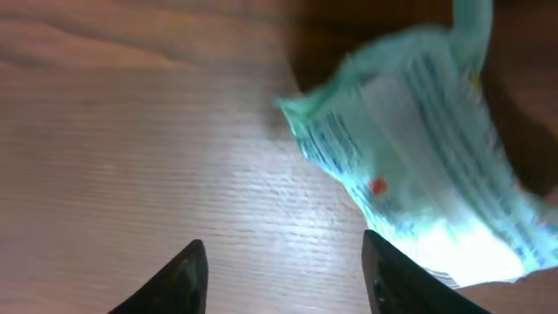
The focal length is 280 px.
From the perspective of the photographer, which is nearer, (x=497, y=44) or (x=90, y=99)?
(x=497, y=44)

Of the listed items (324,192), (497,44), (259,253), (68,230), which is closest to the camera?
(497,44)

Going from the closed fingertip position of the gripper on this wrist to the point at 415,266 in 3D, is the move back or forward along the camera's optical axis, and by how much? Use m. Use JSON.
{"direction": "back", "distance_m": 0.027}

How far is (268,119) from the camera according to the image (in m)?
0.129

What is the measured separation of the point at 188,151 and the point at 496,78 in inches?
5.36

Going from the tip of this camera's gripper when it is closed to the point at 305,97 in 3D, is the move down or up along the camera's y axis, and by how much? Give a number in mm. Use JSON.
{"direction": "up", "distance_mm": 59}

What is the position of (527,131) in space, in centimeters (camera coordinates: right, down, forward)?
(10.1, -1.0, 11.3)

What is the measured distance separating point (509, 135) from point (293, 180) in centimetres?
9.3

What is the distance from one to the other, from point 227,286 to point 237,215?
0.056 metres

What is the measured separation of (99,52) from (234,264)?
132 millimetres

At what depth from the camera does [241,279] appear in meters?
0.173

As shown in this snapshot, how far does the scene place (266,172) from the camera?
140 millimetres

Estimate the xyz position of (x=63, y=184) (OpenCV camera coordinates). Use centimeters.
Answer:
(-12.7, 1.7, 16.6)

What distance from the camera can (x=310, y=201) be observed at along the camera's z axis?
5.60 inches

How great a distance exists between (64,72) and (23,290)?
0.620ft

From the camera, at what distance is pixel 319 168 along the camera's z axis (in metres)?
0.134

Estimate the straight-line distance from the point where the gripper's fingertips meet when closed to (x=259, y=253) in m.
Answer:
0.071

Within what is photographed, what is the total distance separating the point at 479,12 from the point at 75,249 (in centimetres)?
25.2

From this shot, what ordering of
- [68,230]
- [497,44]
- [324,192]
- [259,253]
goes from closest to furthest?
[497,44] < [324,192] < [259,253] < [68,230]

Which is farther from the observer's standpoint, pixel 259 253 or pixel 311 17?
pixel 259 253

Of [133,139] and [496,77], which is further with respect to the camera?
[133,139]

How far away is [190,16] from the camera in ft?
0.383

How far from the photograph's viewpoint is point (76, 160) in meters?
0.158

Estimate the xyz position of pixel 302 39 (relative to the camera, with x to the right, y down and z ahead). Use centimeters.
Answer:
(1.0, -4.7, 11.3)

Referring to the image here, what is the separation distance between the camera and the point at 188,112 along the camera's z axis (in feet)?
0.441

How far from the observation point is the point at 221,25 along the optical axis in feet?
0.382

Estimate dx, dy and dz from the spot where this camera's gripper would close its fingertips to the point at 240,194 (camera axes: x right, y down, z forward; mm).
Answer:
(-19, -15, 53)
